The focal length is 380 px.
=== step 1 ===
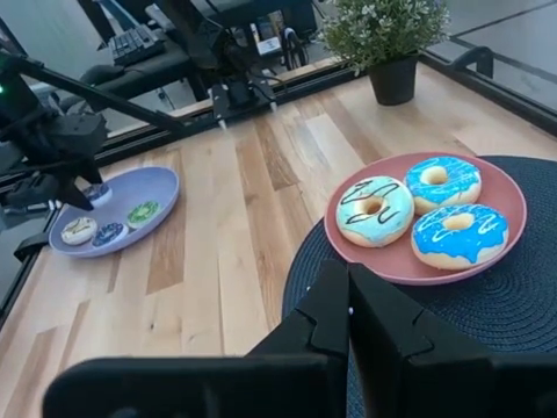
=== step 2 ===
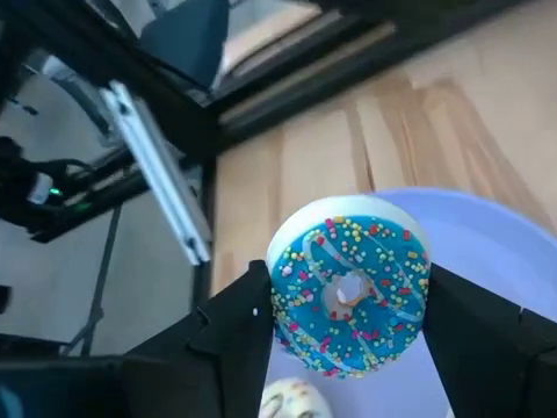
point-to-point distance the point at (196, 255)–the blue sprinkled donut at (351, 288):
23.6 cm.
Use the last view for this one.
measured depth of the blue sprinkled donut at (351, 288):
9.3 cm.
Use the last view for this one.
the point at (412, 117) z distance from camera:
25.3 cm.
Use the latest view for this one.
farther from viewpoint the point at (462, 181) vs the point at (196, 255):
The point at (196, 255).
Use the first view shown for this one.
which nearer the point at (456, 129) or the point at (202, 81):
The point at (456, 129).
